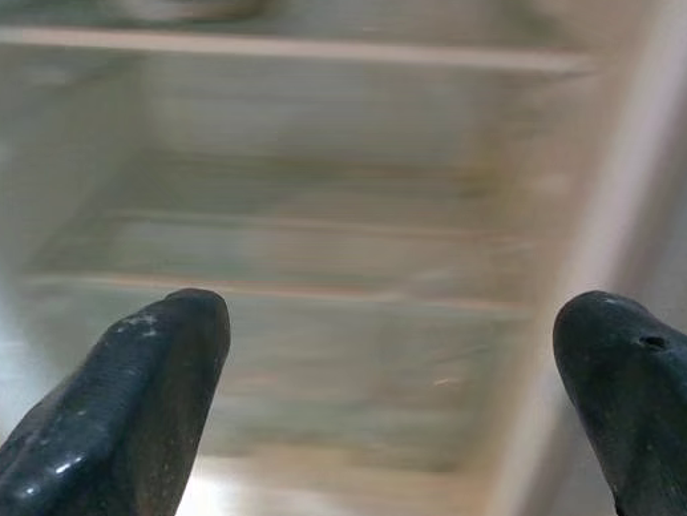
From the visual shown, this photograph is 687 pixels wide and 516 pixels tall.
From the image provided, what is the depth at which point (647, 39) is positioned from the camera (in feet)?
0.850

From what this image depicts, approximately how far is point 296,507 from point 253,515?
0.131 feet

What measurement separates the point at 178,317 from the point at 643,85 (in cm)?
27.1

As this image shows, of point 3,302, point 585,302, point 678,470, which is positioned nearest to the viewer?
point 678,470

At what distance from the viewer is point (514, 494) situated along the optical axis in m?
0.431

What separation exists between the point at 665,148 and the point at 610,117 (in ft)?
0.190

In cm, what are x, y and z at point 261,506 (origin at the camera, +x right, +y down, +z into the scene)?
(-7.5, 22.7, 49.0)

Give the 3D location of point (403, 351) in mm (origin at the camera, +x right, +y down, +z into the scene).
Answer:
(49, 77, 439)

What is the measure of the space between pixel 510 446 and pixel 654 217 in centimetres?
26.2

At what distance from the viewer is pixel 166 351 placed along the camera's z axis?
0.073 metres

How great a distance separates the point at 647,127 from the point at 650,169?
0.021m

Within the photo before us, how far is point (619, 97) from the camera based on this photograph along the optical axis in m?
0.289

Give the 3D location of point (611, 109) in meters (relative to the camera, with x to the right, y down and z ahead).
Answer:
(0.149, -0.082, 0.297)

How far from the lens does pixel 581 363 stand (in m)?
0.087

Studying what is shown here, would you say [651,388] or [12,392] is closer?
[651,388]

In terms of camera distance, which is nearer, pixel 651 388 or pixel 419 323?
pixel 651 388

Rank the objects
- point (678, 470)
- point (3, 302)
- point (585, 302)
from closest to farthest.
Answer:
1. point (678, 470)
2. point (585, 302)
3. point (3, 302)

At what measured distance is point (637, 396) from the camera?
7.1 cm

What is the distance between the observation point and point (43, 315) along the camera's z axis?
41.6 cm

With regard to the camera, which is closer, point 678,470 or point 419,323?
point 678,470

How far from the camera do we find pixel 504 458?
46.2 cm

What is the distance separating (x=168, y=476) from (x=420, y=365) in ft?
1.277

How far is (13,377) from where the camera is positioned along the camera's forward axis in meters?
0.398
